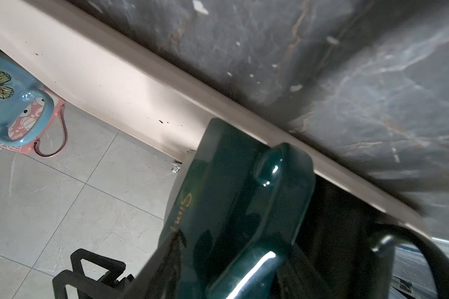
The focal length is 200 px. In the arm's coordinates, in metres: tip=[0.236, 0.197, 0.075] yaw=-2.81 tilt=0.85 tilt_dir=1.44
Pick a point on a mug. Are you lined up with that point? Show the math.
Mug: pixel (14, 91)
Where the gripper would land if it went straight down: (268, 138)
Error right in the picture ≈ -0.348 m
Error up in the picture ≈ -0.154 m (as if seen from straight overhead; perspective puts the point's pixel above the landing spot)
Picture right, in the arm's axes = (cos(yaw), sin(yaw)) = (cos(-2.81), sin(-2.81)) = (-0.946, -0.326)
Picture up, in the arm's axes = (-sin(yaw), cos(yaw)) = (0.326, -0.946)
Move = error right · picture right + error up · picture up = -0.348 · (-0.946, -0.326) + (-0.154) · (0.326, -0.946) = (0.279, 0.259) m
Target = tip + move = (0.236, 0.197) + (0.279, 0.259) = (0.515, 0.456) m
Length of the move = √(0.279² + 0.259²) = 0.381 m
Lined up (within 0.02 m)? 0.381 ≥ 0.02, so no
